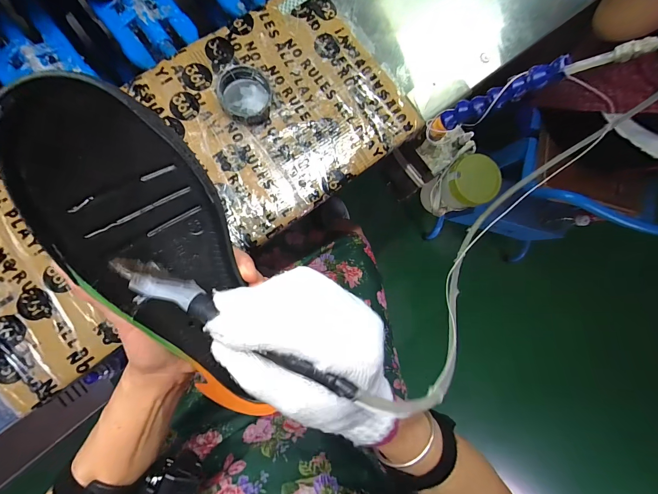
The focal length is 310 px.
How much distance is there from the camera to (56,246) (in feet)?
0.567

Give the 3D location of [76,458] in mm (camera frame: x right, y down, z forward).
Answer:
(-201, 168, 245)

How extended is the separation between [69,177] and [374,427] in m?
0.249

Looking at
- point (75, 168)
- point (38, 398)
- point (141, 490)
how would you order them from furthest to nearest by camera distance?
point (38, 398) → point (141, 490) → point (75, 168)

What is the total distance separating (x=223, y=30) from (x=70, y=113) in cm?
31.0

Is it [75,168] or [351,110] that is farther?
[351,110]

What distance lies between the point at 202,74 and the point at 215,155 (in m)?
0.101

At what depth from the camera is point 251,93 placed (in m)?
0.376

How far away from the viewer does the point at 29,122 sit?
0.456ft

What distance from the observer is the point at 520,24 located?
45.0 cm

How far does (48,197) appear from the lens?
16.4cm

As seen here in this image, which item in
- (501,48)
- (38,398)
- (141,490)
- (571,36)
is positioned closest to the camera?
(141,490)

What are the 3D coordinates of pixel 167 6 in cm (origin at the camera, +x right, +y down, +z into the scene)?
(-21.4, -31.9, 40.8)

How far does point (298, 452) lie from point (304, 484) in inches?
1.29

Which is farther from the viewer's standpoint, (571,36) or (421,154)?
(571,36)

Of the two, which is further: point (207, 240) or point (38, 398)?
point (38, 398)

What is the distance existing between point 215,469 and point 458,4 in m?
0.681

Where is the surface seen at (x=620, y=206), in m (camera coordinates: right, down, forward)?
(0.792, -0.111, 0.836)

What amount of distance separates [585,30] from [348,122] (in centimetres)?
46.8

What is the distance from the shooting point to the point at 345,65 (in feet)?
1.314

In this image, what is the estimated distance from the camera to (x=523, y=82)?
31.8 centimetres

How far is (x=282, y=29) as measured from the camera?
0.390m

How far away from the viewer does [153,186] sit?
185 mm
